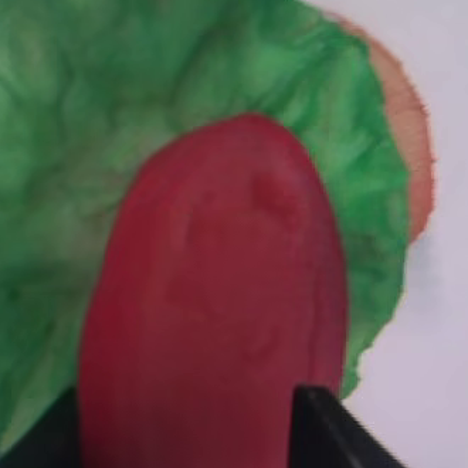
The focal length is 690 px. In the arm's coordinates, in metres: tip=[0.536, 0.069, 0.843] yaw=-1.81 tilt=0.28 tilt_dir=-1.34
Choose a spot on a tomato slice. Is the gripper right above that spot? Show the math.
Tomato slice: pixel (219, 305)
Going straight down, the gripper lands at: (200, 413)
Offset right in the image ≈ 0.004 m
Offset up in the image ≈ 0.019 m
Image right, in the arm's axes = (cos(yaw), sin(yaw)) = (cos(-1.81), sin(-1.81)) = (-0.237, -0.972)
Image up, in the arm's axes = (-sin(yaw), cos(yaw)) = (0.972, -0.237)
Move = offset right × image right + offset up × image up = 0.004 × (-0.237, -0.972) + 0.019 × (0.972, -0.237) = (0.018, -0.008) m
New position = tip + move = (0.536, 0.069) + (0.018, -0.008) = (0.554, 0.061) m
Distance to move = √(0.018² + (-0.008)²) = 0.01970 m
Lined up (within 0.02 m)? 0.01970 < 0.02, so yes
